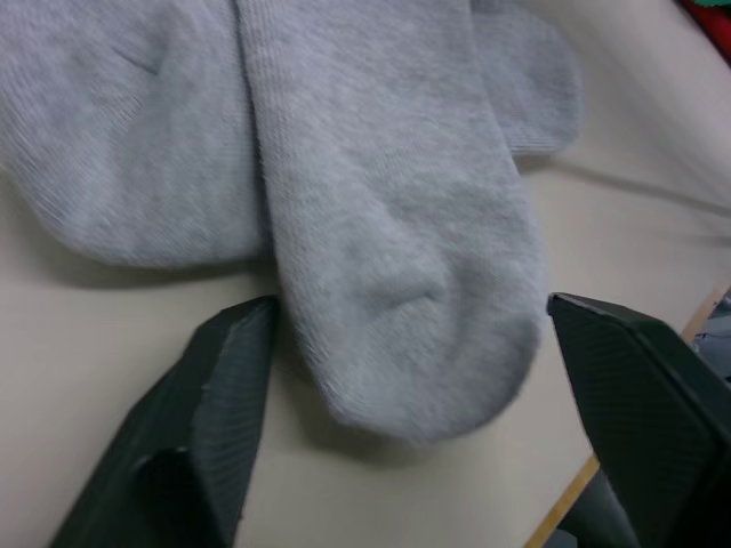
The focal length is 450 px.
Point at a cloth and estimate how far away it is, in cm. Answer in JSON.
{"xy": [384, 114], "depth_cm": 12.0}
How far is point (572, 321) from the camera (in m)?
0.089
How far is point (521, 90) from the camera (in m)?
0.159
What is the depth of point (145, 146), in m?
0.083
